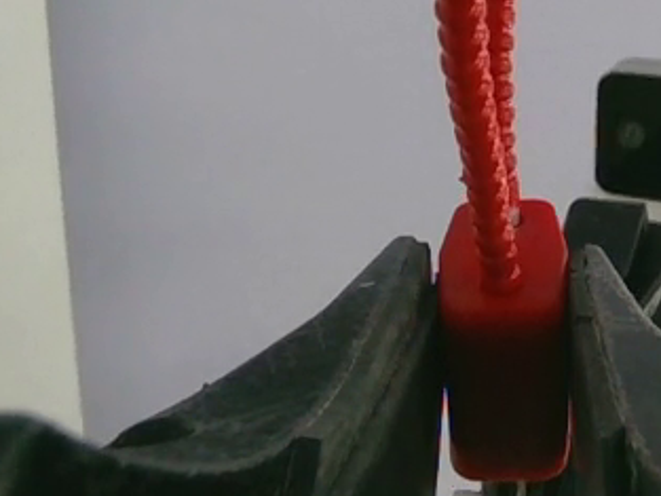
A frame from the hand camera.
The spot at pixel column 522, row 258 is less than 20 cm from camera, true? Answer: Yes
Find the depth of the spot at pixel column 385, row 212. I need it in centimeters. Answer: 80.3
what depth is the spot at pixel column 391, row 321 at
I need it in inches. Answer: 4.3
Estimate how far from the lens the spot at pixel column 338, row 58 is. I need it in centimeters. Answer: 79.9
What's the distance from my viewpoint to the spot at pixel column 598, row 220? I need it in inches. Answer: 9.7
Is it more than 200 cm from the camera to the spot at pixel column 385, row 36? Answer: No
